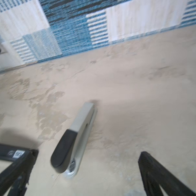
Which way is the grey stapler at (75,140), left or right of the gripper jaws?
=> Left
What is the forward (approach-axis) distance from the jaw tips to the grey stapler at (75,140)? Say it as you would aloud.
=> Eighty-nine millimetres
